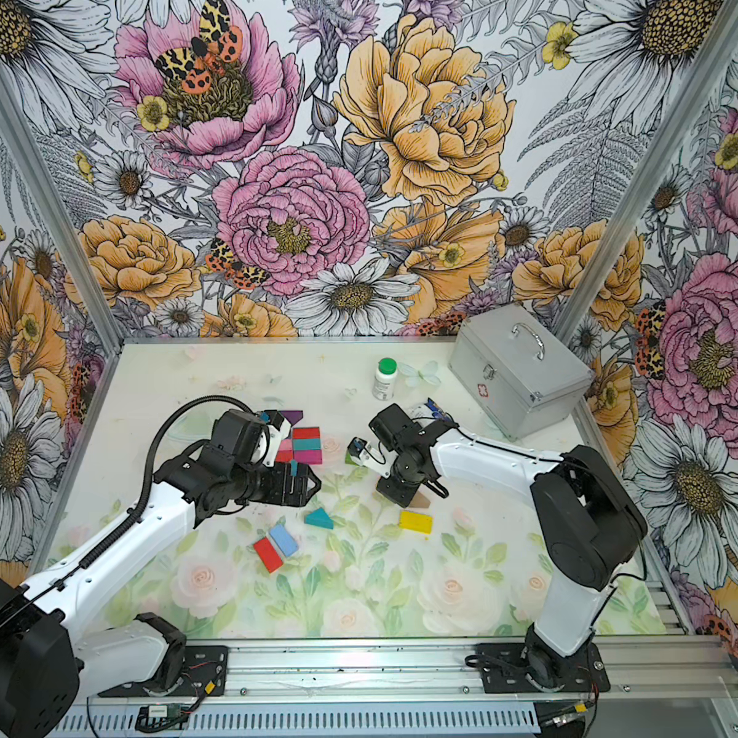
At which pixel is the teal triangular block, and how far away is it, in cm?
(319, 517), 91.1 cm
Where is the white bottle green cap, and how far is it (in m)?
(382, 386), 1.078 m
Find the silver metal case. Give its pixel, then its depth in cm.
(497, 357), 99.5 cm
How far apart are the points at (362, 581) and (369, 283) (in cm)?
67.3
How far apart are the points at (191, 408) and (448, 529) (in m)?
0.55
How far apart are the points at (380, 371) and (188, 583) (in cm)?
58.2
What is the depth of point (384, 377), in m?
1.06
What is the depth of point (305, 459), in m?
0.99
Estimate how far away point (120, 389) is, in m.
1.15
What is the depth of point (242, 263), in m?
1.09
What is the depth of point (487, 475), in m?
0.60
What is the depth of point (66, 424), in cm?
104.7
